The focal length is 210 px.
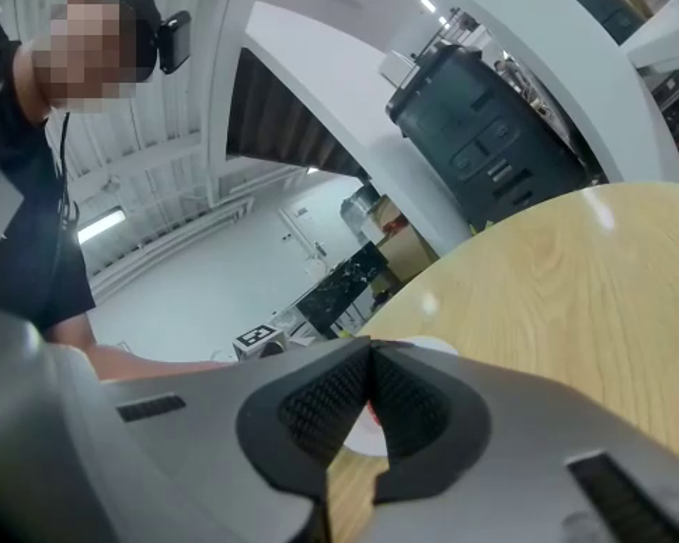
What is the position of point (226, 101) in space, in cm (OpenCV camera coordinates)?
(-106.5, -144.2, 142.1)

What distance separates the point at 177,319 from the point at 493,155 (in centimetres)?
381.1

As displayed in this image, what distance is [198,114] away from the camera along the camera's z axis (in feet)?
5.100

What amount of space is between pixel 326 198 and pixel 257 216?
1454mm

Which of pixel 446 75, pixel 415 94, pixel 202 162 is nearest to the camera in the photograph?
pixel 446 75

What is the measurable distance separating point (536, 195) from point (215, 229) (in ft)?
12.560

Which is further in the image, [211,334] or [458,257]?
[211,334]

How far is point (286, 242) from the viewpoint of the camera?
12.001ft

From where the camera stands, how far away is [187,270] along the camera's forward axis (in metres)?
2.919

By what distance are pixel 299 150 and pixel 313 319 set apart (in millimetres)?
2418

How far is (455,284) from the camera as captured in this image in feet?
1.046

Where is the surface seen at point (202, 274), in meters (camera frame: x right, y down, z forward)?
(-2.059, 0.096, 2.991)

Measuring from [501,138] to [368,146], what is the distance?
2.106 ft

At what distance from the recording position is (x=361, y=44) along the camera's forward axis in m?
1.934

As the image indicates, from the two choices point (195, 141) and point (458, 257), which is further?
point (195, 141)

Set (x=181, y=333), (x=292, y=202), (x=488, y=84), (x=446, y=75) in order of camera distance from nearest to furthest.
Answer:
1. (x=488, y=84)
2. (x=446, y=75)
3. (x=181, y=333)
4. (x=292, y=202)

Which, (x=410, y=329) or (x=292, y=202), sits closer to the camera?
(x=410, y=329)

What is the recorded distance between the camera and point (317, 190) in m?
4.189

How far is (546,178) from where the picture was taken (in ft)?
1.866

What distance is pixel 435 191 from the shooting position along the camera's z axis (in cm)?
109.6

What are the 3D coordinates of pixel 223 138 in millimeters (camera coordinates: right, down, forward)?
(-1242, -1311, 1803)

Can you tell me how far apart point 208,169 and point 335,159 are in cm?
162.0

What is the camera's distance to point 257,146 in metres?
2.260
